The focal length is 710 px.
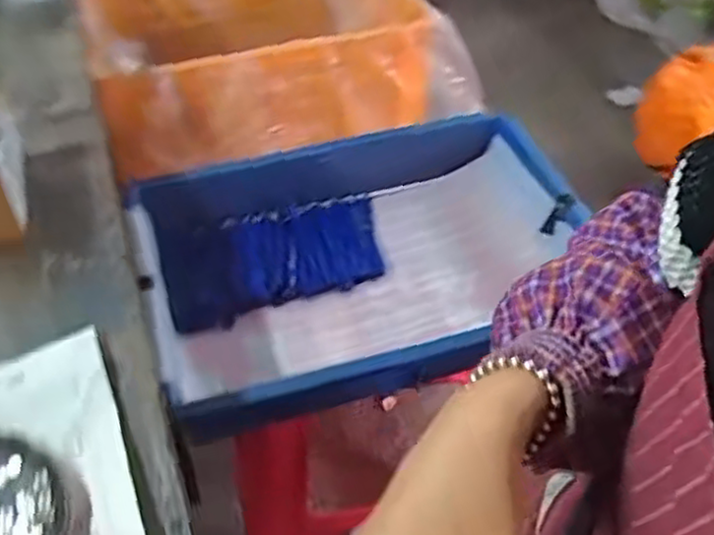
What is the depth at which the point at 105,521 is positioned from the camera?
1.253ft

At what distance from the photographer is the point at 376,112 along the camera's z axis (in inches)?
40.91

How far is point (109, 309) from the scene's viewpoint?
0.51 meters

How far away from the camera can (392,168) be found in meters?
0.78

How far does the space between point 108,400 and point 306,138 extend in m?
0.66

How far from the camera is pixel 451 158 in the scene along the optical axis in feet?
2.60

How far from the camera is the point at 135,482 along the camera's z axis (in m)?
0.40

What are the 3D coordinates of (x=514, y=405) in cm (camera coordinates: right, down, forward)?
(6.6, 5.8, 30.2)

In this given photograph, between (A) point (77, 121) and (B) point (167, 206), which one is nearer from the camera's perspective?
(A) point (77, 121)

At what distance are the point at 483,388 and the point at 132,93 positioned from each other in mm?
668

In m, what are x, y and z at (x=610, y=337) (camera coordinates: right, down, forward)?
(0.114, 0.032, 0.323)

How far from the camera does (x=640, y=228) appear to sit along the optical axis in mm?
401

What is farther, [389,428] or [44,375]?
[389,428]

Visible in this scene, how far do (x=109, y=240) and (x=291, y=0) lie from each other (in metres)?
0.75

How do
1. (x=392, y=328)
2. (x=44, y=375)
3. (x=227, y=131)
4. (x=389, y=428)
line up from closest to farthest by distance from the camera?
(x=44, y=375) < (x=392, y=328) < (x=227, y=131) < (x=389, y=428)

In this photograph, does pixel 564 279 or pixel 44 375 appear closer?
pixel 564 279

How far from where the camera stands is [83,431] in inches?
16.36

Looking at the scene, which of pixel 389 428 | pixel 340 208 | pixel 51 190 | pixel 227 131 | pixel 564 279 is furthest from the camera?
pixel 389 428

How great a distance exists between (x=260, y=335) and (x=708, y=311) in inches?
17.48

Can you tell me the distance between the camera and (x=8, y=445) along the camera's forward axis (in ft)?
1.32

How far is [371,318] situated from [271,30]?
689 millimetres

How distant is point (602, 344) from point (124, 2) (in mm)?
932

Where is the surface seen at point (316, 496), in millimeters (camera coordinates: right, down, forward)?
(-57, 322, 1003)
